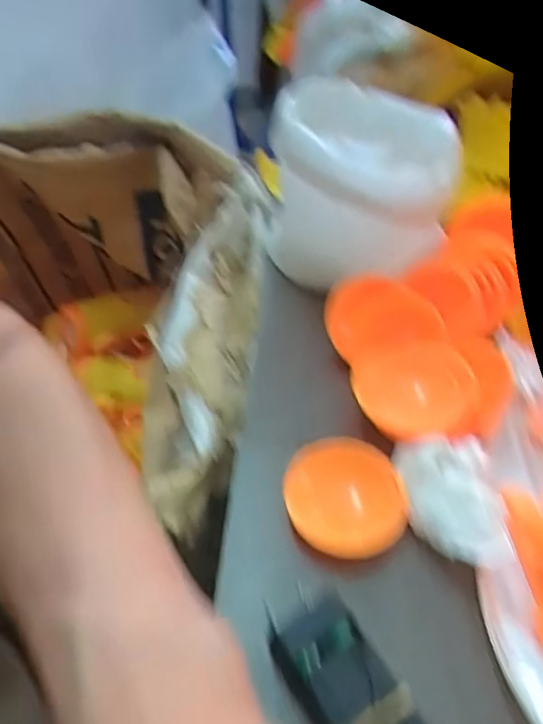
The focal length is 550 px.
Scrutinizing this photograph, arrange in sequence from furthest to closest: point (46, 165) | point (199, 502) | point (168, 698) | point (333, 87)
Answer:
1. point (46, 165)
2. point (333, 87)
3. point (199, 502)
4. point (168, 698)

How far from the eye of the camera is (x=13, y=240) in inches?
22.64

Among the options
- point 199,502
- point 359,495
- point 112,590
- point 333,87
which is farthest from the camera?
point 333,87

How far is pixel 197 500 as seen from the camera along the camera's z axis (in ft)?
0.957

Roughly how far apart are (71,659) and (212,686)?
40 millimetres

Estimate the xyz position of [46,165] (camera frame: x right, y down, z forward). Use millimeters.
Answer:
(-194, -170, 473)

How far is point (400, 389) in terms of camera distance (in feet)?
0.944

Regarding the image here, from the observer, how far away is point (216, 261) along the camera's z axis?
1.295 ft

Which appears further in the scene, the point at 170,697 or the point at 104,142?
the point at 104,142

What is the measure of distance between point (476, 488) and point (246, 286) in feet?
0.732

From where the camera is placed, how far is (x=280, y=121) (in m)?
0.341

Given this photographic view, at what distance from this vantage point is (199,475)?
11.70 inches

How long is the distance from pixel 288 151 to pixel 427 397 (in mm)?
181

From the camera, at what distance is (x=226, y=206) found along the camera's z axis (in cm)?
42.9

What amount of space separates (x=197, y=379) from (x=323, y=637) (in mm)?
164

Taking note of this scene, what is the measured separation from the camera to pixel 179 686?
144 millimetres

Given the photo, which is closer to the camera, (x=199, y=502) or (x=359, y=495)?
(x=359, y=495)

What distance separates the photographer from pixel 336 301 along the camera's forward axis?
1.057ft

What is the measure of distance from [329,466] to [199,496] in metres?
0.076

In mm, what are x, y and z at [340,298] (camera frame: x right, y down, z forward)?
(41, -37, 321)

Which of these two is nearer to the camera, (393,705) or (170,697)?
(170,697)

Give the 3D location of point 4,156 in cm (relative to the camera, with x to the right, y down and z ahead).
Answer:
(-23.2, -17.9, 47.6)

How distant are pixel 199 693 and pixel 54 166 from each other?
451 millimetres
